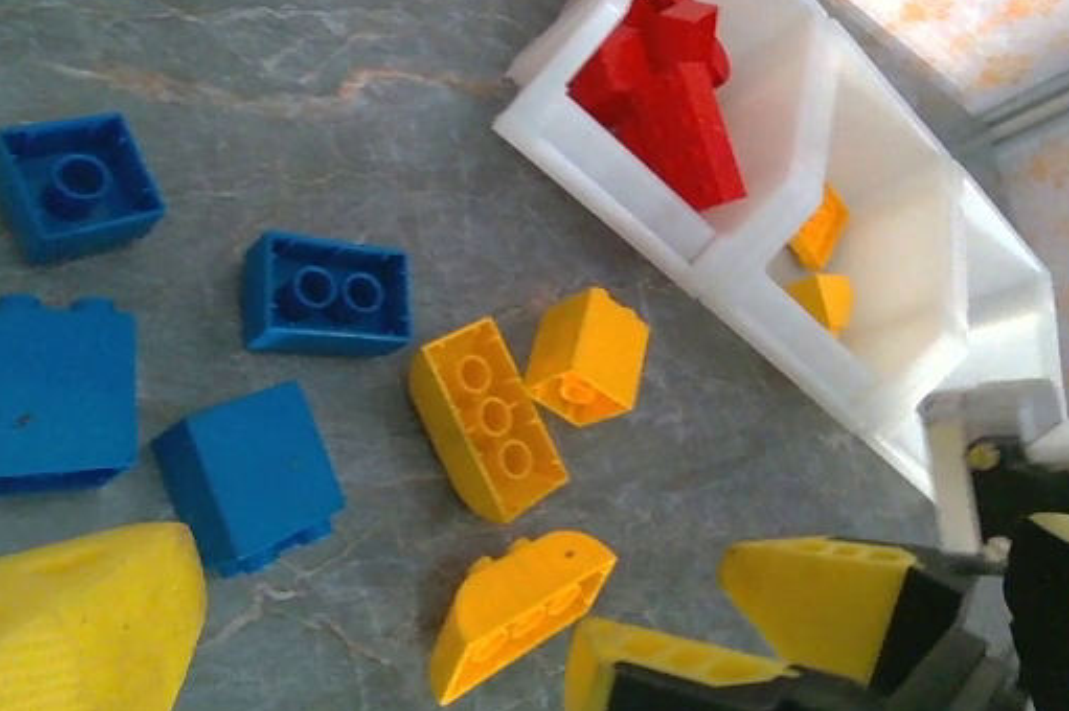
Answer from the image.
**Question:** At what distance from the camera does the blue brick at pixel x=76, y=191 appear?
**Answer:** 22.4 centimetres

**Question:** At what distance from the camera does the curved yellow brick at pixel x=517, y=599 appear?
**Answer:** 24.6 centimetres

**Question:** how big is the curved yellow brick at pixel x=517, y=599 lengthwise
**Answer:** 6.1 centimetres

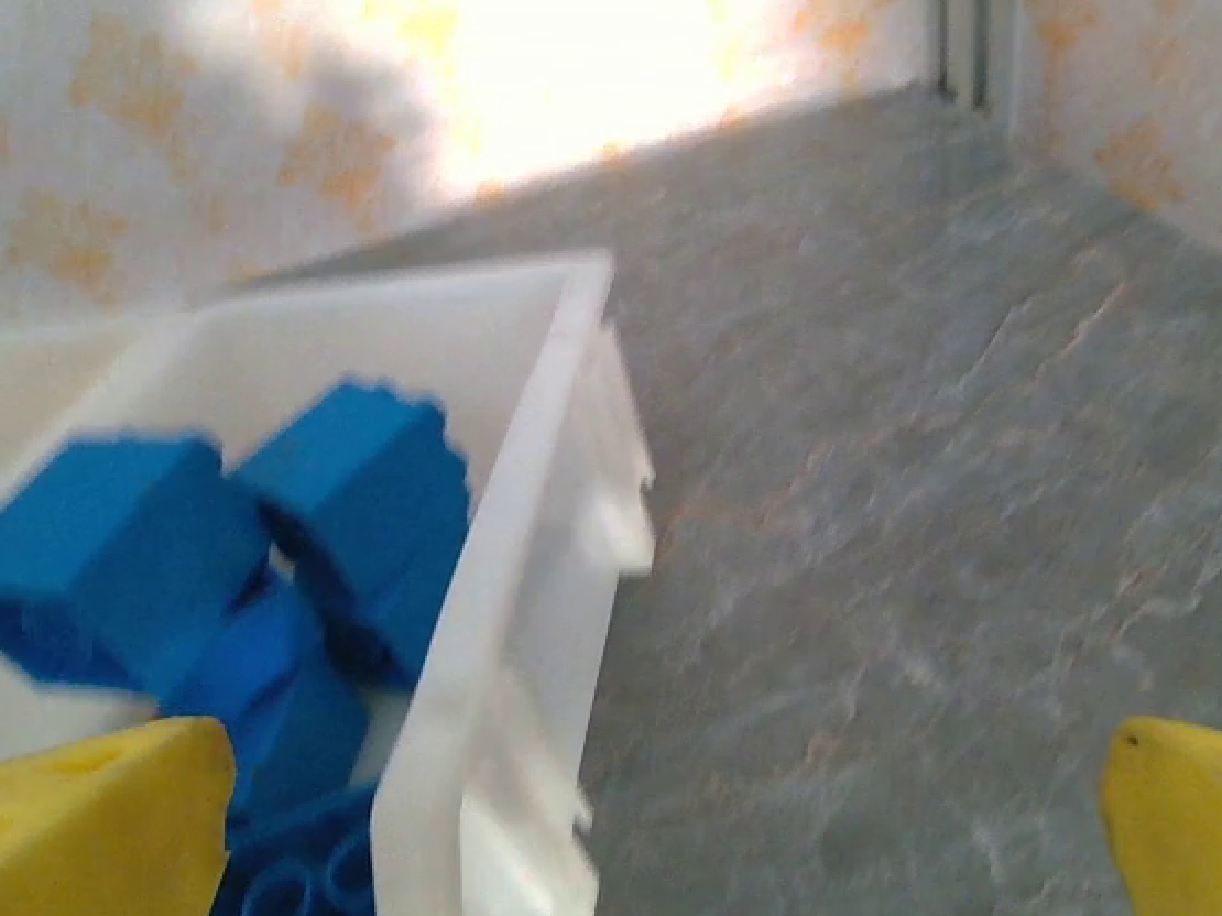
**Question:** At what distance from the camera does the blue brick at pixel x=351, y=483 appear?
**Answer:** 18.2 centimetres

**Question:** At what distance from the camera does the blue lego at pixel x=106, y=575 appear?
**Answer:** 14.8 centimetres

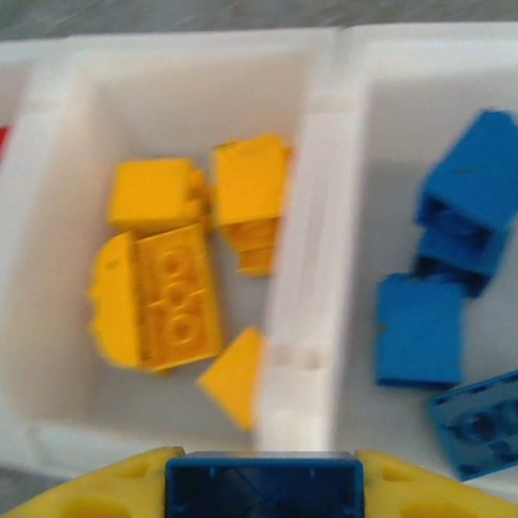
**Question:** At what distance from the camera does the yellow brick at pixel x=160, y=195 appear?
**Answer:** 22.5 centimetres

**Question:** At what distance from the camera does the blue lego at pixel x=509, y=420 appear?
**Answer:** 17.7 centimetres

